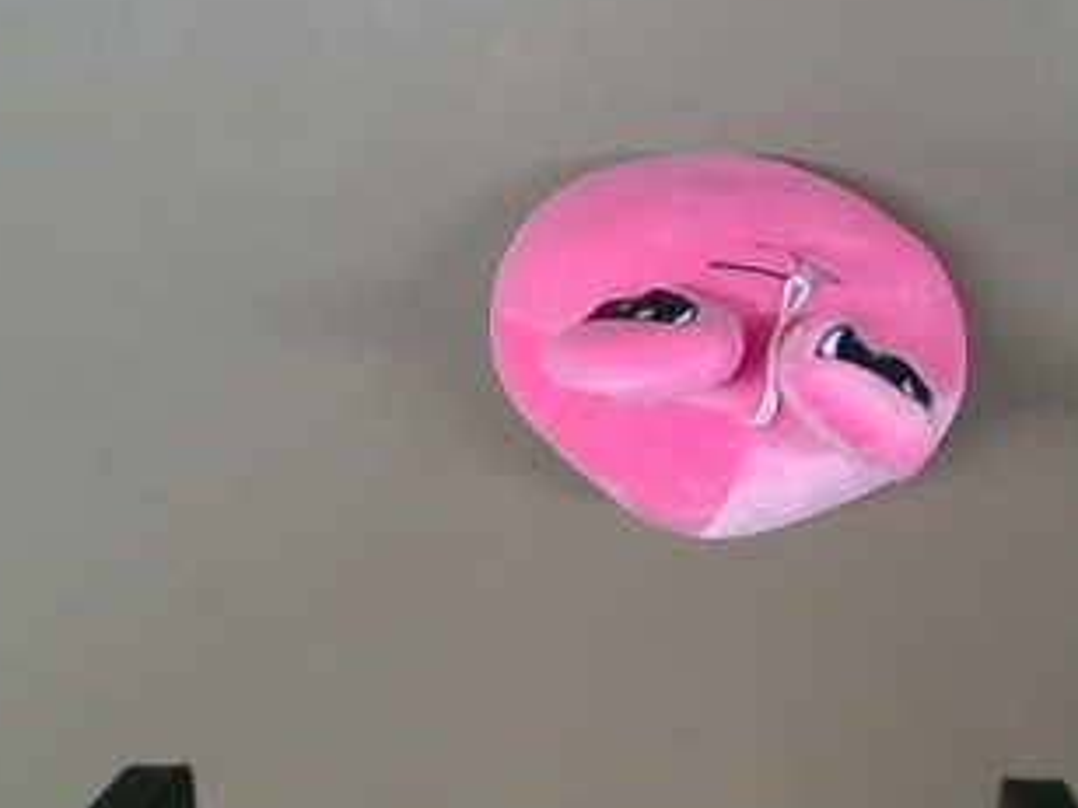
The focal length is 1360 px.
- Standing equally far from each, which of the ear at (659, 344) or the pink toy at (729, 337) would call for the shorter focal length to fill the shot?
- The pink toy
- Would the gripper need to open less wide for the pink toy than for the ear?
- No
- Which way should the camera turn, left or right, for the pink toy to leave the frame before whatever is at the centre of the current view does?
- Left
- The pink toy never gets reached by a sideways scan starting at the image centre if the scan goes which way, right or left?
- Left
